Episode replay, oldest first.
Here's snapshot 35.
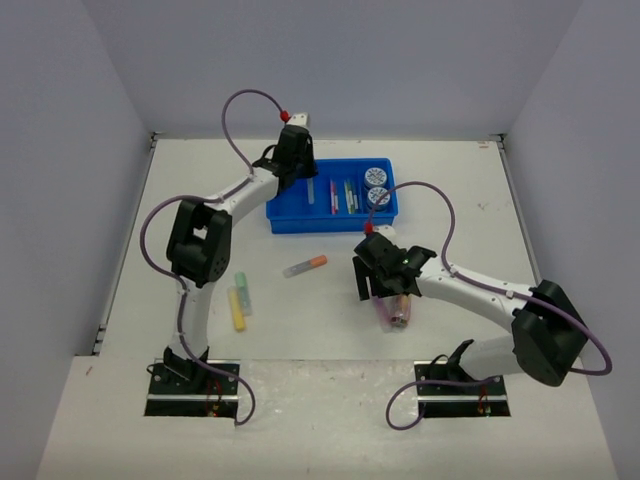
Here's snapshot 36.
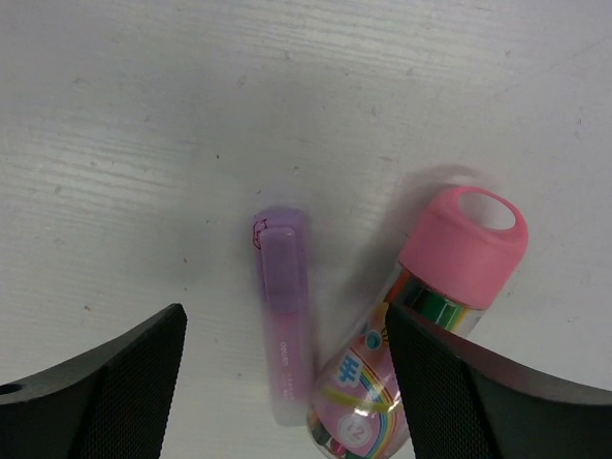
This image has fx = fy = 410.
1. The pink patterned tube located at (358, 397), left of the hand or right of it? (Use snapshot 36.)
right
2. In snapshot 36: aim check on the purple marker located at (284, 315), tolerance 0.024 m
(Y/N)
N
